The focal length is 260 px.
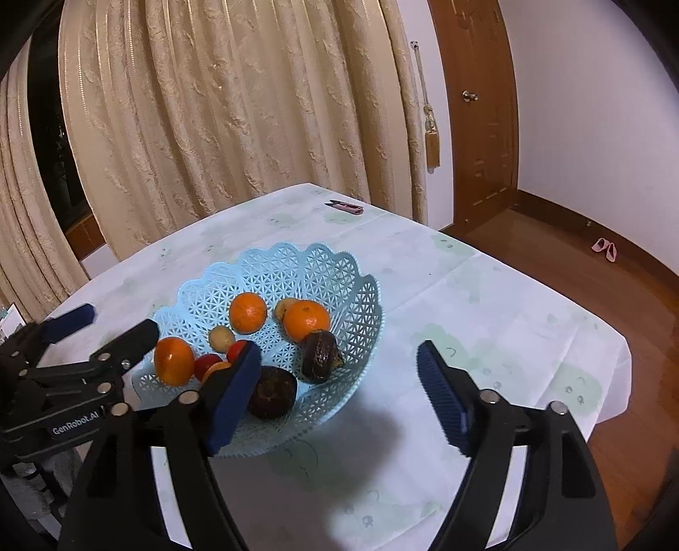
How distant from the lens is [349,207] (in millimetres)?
453

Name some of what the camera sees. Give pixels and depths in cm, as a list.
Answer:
- worktop (488, 297): 22.6 cm
- blue basket (361, 305): 20.4 cm
- oranges (248, 313): 22.9 cm

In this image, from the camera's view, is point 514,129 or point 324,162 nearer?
point 324,162

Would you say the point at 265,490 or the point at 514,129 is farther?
the point at 514,129

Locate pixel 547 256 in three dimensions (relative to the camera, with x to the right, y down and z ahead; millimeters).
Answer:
(1432, -149, 1340)

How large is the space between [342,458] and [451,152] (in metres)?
1.507

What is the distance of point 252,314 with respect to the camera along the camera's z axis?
23.0cm

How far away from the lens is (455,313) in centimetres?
22.1

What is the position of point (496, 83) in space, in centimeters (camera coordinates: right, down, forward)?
(112.1, -136.8, 118.2)

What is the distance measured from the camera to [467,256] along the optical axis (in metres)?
0.283

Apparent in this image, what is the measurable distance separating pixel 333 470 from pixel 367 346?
8.8 centimetres

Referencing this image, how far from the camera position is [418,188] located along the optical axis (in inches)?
38.95

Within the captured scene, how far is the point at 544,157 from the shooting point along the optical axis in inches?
57.16

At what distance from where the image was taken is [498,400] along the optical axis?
2.54 inches

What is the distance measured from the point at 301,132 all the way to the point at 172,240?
1.747 feet

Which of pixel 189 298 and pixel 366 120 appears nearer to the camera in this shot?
pixel 189 298

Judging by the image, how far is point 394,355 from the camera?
0.200m

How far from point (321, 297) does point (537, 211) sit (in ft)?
7.920
